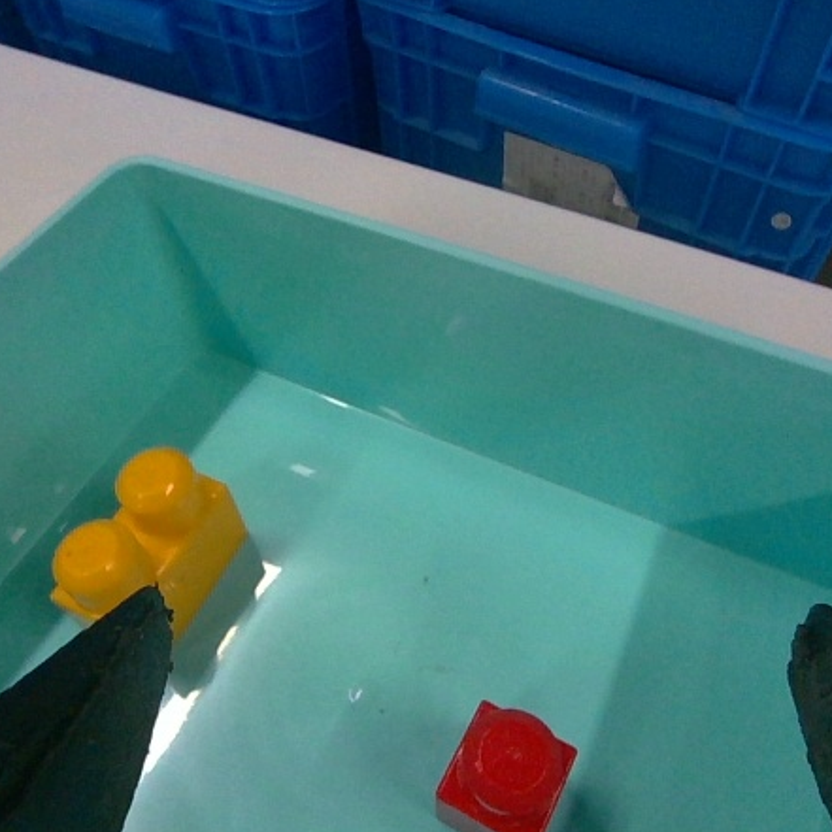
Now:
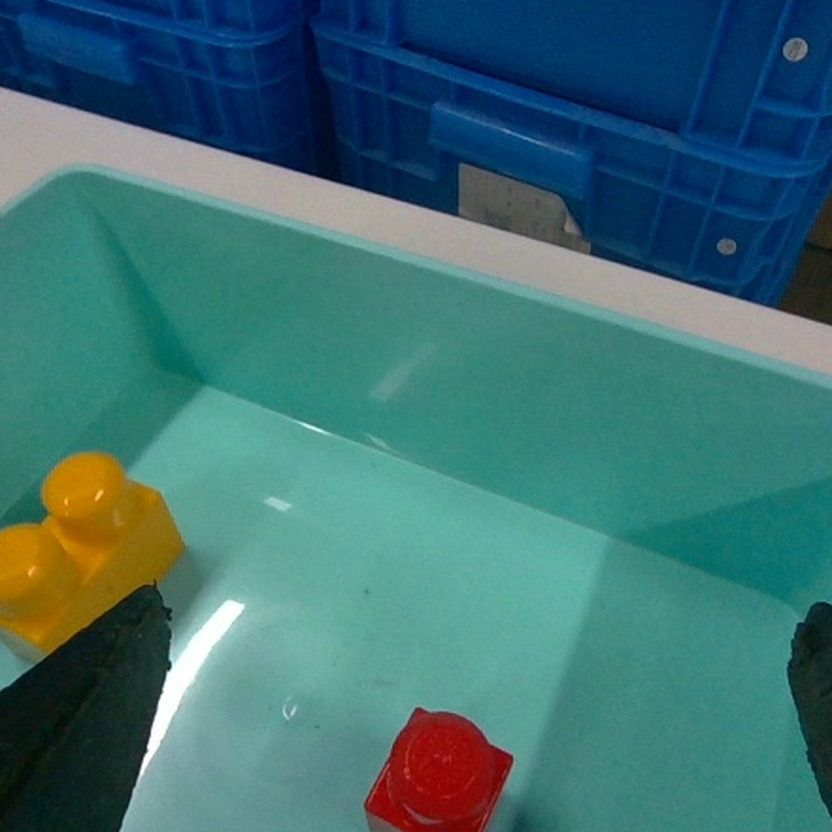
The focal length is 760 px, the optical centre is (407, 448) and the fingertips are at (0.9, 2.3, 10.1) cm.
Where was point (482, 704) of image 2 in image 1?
[542, 692]
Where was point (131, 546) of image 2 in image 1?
[200, 537]
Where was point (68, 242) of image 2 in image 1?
[126, 232]
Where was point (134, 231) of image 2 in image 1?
[191, 220]
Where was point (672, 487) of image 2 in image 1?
[729, 483]
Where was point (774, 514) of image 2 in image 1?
out of view
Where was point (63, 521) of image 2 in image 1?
[136, 515]
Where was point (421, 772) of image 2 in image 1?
[493, 767]
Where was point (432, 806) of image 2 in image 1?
[503, 799]
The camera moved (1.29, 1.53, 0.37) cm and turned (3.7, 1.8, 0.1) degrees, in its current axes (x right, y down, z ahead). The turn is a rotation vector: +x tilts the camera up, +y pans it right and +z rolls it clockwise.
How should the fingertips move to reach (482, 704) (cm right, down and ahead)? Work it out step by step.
Same point in image 1: (542, 692)
Lens distortion: small
Without the rotation = (542, 692) rotated by (-3.7, -1.8, -0.1) degrees = (521, 746)
Disparity in y = 746 - 704 = 42 px
Pixels from centre = 746 - 448 = 298 px
Depth = (focal length * move down - pixels from centre * move ahead) / disparity = (760 * 1.53 - 298 * 0.37) / 42 = (1162.8 - 110.26) / 42 = 1052.54 / 42 = 25.1 cm
Right of the camera = (x - centre x) * depth / focal length = (482 - 407) * 25.1 / 760 = 2.5 cm
Down from the camera = (y - centre y) * depth / focal length = (704 - 448) * 25.1 / 760 = 8.5 cm
From the fingertips = (right, down, depth) - fingertips = (2.5, 8.5, 25.1) - (0.9, 2.3, 10.1) = (1.6, 6.2, 15.0) cm
Is that point where the fingertips would close? no
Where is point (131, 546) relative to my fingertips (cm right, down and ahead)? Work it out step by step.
Same point in image 1: (200, 537)
Lens distortion: small
Without the rotation = (200, 537) rotated by (-3.7, -1.8, -0.1) degrees = (172, 589)
Disparity in y = 589 - 546 = 43 px
Pixels from centre = 589 - 448 = 141 px
Depth = (focal length * move down - pixels from centre * move ahead) / disparity = (760 * 1.53 - 141 * 0.37) / 43 = (1162.8 - 52.17) / 43 = 1110.63 / 43 = 25.8 cm
Right of the camera = (x - centre x) * depth / focal length = (131 - 407) * 25.8 / 760 = -9.4 cm
Down from the camera = (y - centre y) * depth / focal length = (546 - 448) * 25.8 / 760 = 3.3 cm
From the fingertips = (right, down, depth) - fingertips = (-9.4, 3.3, 25.8) - (0.9, 2.3, 10.1) = (-10.3, 1.0, 15.7) cm
Is that point where the fingertips would close? no
